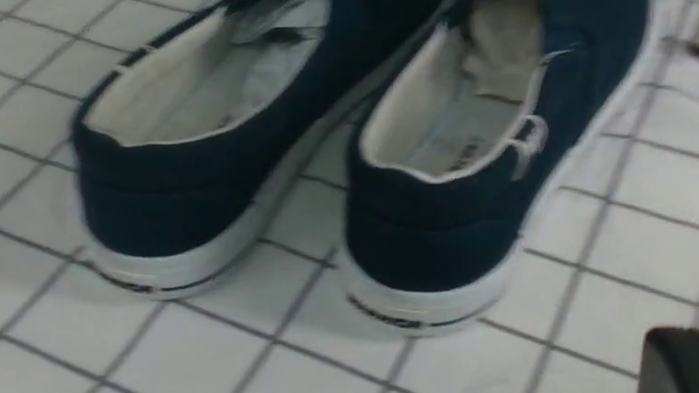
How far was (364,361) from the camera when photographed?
0.31 metres

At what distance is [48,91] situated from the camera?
0.42 meters

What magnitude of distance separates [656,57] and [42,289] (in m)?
0.30

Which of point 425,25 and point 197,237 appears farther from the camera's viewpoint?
point 425,25

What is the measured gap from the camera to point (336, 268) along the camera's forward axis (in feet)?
1.10

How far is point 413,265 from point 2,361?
160 millimetres

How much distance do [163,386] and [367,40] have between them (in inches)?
6.21

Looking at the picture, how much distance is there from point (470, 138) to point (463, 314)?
83 mm

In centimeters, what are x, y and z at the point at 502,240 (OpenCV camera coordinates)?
(5.3, 1.5, 28.9)

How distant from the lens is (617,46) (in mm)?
351

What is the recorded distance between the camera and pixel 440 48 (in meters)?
0.34

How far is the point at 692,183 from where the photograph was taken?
14.24 inches

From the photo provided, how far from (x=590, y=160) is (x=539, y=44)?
57mm

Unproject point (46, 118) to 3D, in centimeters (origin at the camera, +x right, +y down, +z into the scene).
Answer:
(-14.7, -3.8, 40.8)

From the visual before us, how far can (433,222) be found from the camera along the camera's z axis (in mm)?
268

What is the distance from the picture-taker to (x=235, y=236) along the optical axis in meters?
0.31

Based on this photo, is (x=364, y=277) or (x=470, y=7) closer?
(x=364, y=277)

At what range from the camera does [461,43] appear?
354mm

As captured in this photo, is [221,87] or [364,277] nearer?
[364,277]

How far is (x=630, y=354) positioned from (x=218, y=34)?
20.5cm

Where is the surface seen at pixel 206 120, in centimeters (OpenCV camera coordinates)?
(-6.0, -3.2, 35.4)
